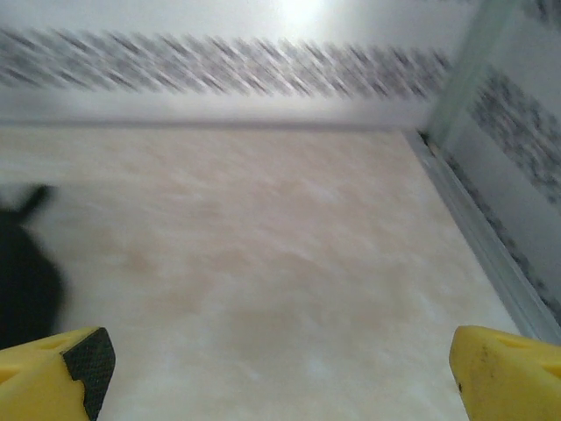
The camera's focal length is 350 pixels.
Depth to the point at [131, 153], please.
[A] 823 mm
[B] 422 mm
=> [B]
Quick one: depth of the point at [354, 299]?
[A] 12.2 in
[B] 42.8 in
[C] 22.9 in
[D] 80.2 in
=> [A]
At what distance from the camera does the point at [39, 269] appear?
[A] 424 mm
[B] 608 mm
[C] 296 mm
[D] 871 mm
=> [C]
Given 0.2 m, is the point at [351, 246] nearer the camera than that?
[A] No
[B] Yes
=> [A]
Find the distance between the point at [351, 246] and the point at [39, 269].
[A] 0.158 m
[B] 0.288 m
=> [B]
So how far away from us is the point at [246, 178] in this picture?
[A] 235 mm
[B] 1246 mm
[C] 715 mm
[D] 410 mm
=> [D]
